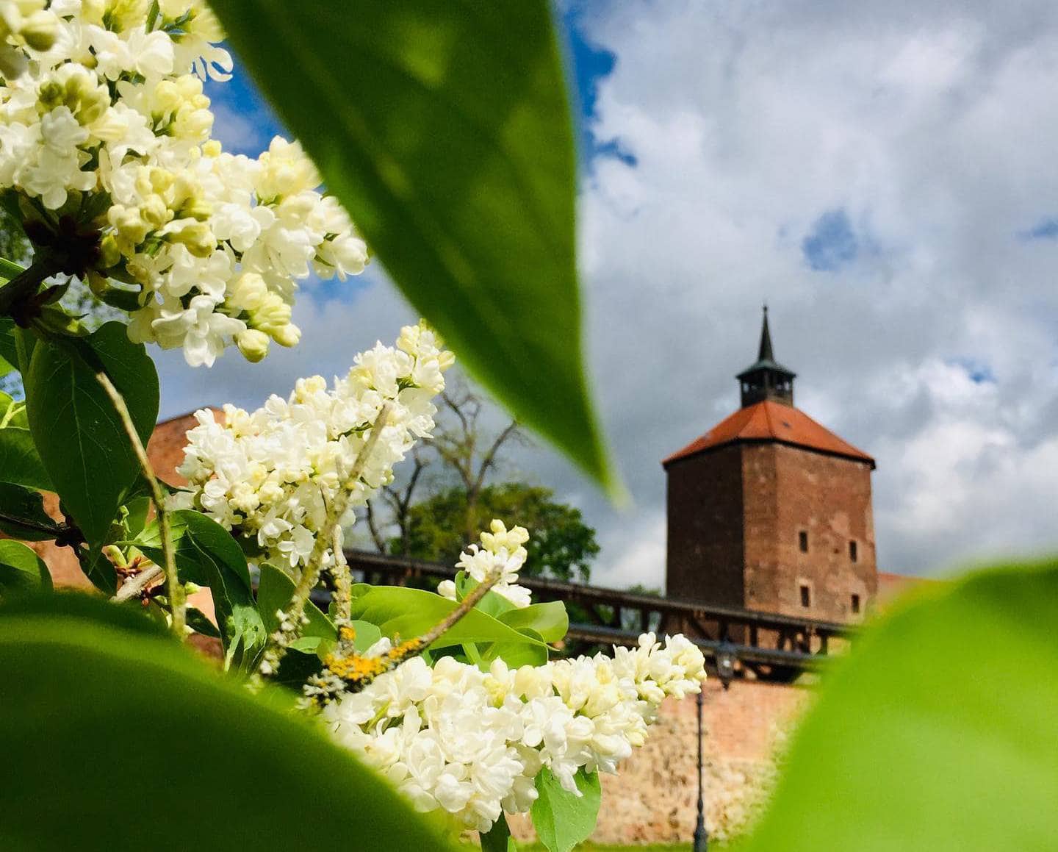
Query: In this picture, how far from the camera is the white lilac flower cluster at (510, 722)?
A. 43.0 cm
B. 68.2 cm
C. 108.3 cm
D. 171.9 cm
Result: B
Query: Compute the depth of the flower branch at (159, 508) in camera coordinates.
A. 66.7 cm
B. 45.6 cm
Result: A
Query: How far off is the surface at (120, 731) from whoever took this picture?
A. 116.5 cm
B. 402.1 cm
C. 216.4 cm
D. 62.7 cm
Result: D
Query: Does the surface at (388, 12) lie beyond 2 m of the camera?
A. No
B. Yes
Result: A
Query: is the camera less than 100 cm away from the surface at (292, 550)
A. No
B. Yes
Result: B
